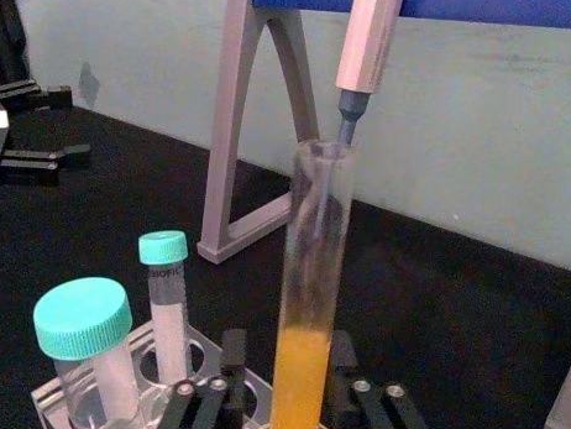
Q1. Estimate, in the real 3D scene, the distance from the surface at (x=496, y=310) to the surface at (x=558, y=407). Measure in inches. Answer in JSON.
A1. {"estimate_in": 4.0}

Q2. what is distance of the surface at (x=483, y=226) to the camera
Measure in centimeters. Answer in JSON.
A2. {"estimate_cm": 43.9}

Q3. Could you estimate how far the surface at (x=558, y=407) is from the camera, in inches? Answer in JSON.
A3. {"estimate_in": 10.4}

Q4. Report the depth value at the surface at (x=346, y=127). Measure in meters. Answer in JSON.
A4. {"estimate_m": 0.298}

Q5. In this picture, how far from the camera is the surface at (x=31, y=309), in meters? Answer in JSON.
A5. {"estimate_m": 0.354}

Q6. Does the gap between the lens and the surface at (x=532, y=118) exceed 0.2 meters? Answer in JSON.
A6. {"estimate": true}

